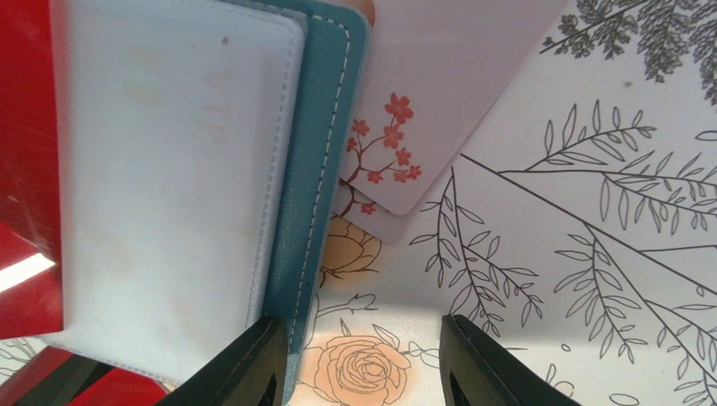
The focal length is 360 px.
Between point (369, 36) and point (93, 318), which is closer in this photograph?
point (369, 36)

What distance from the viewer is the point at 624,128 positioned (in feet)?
0.258

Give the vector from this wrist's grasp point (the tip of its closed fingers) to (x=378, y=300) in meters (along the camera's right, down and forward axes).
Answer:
(0.003, -0.009, 0.001)

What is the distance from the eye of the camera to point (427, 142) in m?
0.082

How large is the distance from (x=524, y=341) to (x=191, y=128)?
98 mm

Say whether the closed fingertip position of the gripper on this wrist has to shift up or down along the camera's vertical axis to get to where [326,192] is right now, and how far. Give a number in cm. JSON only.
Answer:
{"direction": "up", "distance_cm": 3.7}

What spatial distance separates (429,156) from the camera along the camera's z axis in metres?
0.083

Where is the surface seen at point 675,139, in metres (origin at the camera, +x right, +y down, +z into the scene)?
(0.069, -0.014, 0.079)

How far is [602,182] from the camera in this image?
8.3 cm

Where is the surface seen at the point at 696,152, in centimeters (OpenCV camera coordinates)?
(7.4, -1.2, 7.9)

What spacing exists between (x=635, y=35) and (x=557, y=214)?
40 millimetres

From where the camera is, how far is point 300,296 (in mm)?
93

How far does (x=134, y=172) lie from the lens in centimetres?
8.4

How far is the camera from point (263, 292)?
0.299ft

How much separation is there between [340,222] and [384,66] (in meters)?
0.038

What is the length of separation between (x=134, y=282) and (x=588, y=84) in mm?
117

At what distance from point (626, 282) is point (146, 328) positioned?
0.124m

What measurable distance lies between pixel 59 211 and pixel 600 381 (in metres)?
0.147

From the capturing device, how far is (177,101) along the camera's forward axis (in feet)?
0.256

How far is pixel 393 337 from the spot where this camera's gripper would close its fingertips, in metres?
0.009

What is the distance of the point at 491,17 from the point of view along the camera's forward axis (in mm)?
73

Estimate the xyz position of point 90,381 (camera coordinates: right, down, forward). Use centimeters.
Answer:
(-8.0, 5.1, 10.6)

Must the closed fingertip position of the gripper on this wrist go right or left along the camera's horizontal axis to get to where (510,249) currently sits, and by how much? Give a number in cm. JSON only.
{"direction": "right", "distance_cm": 3.5}
